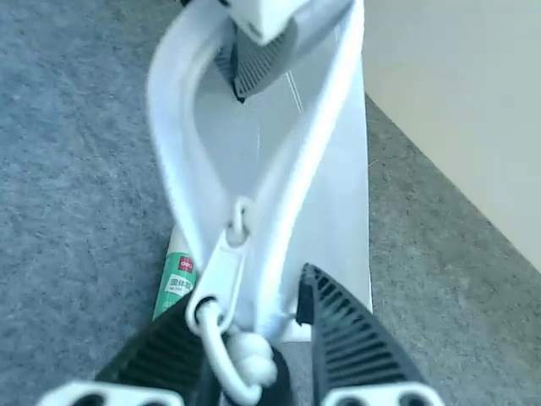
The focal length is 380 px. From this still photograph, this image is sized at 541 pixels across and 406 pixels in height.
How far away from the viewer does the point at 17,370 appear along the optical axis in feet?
0.591

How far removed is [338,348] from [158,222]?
187 mm

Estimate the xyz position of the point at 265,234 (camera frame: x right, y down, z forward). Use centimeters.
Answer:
(-0.4, 0.9, 10.7)

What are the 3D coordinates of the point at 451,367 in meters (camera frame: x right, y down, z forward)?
(0.120, 0.115, 0.268)

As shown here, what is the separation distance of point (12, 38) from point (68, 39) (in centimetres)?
4.0

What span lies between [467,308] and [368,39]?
0.959 ft

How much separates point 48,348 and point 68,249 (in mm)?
55

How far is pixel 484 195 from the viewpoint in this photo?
381 millimetres

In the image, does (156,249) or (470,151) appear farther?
(470,151)

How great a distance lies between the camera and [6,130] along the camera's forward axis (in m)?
0.249

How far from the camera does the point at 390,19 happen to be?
39.4 centimetres

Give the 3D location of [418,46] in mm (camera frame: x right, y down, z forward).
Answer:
(137, -156, 381)

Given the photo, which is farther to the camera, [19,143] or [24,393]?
[19,143]

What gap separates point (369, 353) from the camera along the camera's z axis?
8.8 centimetres

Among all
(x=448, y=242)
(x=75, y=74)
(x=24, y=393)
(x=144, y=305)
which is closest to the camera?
(x=24, y=393)

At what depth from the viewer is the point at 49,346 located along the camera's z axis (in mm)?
191

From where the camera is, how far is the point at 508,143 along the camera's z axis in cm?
35.0

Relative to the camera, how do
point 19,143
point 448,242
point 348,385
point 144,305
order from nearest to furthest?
point 348,385
point 144,305
point 19,143
point 448,242

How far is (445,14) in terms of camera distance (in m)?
0.353

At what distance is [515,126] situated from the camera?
1.119 ft

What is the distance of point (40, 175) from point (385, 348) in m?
0.237

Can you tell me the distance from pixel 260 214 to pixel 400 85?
35.2cm
